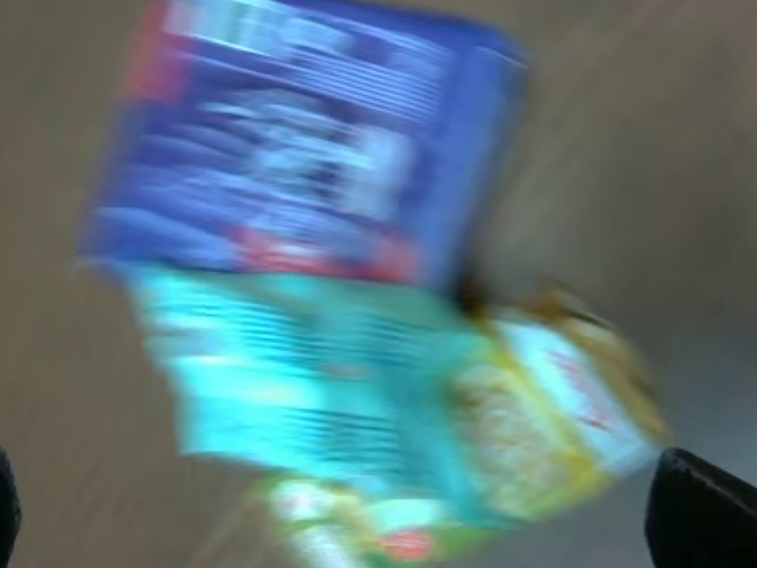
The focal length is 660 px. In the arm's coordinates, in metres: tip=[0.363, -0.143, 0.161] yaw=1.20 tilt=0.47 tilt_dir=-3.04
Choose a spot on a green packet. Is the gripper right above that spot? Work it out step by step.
Green packet: pixel (309, 359)
Going straight down, the gripper lands at: (414, 344)
Gap right in the image ≈ -0.032 m
Gap up in the image ≈ -0.004 m
Image right, in the arm's axes = (cos(yaw), sin(yaw)) = (cos(1.20), sin(1.20)) = (0.362, 0.932)
Image up, in the arm's axes = (-sin(yaw), cos(yaw)) = (-0.932, 0.362)
Move = gap right × image right + gap up × image up = -0.032 × (0.362, 0.932) + (-0.004) × (-0.932, 0.362) = (-0.008, -0.031) m
New position = tip + move = (0.363, -0.143) + (-0.008, -0.031) = (0.355, -0.174) m
Distance to move = √((-0.008)² + (-0.031)²) = 0.032 m
Lined up (within 0.02 m)? 0.032 ≥ 0.02, so no
